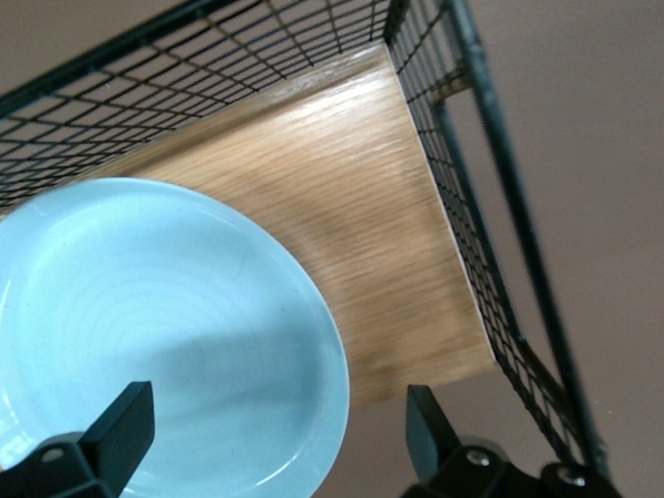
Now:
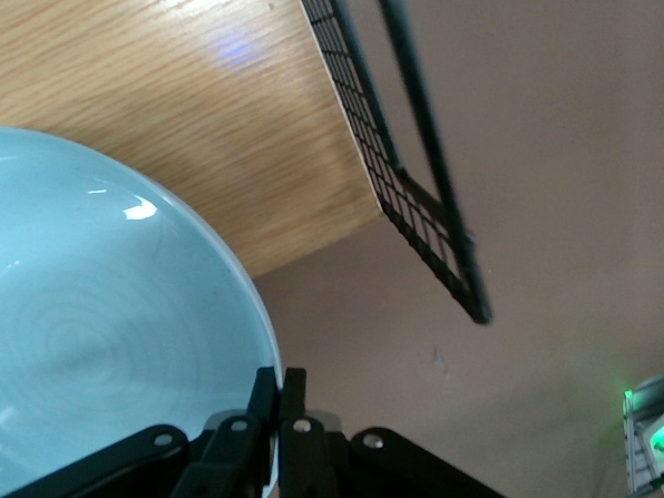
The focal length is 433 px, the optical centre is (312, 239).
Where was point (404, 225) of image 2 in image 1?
[521, 387]
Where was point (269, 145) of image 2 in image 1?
[389, 291]
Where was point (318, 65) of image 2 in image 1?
[441, 225]
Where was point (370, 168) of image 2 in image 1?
[485, 318]
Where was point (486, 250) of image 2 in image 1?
[606, 386]
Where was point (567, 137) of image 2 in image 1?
out of view
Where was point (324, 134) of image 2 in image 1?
[442, 285]
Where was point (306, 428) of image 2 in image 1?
on the gripper
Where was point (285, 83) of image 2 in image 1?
[410, 239]
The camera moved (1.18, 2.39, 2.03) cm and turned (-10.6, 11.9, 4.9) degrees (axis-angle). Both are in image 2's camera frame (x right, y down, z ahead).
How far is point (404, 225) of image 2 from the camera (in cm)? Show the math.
In image 1: (521, 387)
Lens distortion: small
Corrected for the turn = (521, 387) rotated by (10.6, -11.9, -4.9) degrees = (420, 282)
Shift in y = 282 - 225 = 57 px
Pixels from centre = 282 - 239 = 43 px
Depth = (focal length * move down - pixels from centre * move ahead) / shift = (433 * 2.39 - 43 * 2.03) / 57 = (1034.87 - 87.29) / 57 = 947.58 / 57 = 16.6 cm
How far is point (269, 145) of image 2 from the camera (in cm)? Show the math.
In image 1: (389, 291)
Lens distortion: small
Corrected for the turn = (389, 291) rotated by (10.6, -11.9, -4.9) degrees = (299, 207)
Shift in y = 207 - 145 = 62 px
Pixels from centre = 207 - 239 = -32 px
Depth = (focal length * move down - pixels from centre * move ahead) / shift = (433 * 2.39 - (-32) * 2.03) / 62 = (1034.87 - (-64.96)) / 62 = 1099.83 / 62 = 17.7 cm
